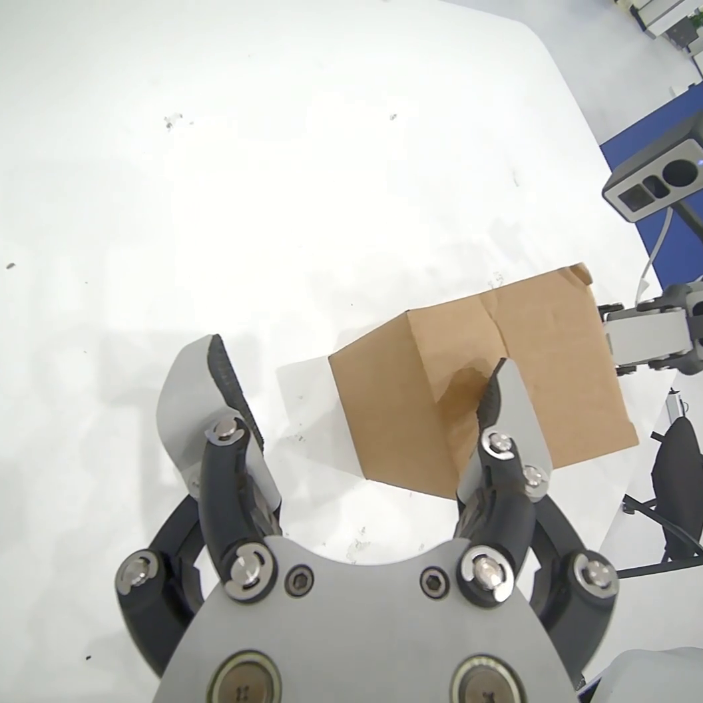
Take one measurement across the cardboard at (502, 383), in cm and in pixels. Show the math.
Physical span ~ 13.2 cm
Opposite edges: (349, 427), (610, 353)
Apparent span = sqrt((610 - 349)**2 + (427 - 353)**2) = 271 px
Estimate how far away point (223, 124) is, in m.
0.185
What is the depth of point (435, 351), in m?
0.118
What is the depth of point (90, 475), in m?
0.129
